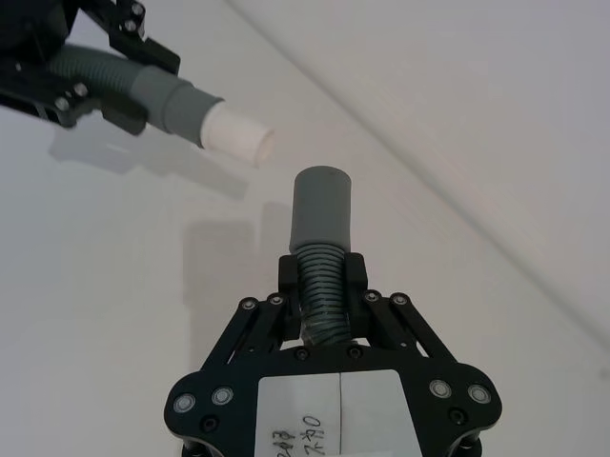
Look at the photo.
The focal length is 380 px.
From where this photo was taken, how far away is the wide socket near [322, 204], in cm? 16.6cm
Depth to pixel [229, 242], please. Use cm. 24.1cm
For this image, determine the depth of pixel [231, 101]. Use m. 0.304m
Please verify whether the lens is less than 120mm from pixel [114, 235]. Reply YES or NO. NO
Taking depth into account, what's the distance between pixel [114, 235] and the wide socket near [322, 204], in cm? 13.7cm
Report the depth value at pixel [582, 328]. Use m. 0.273m
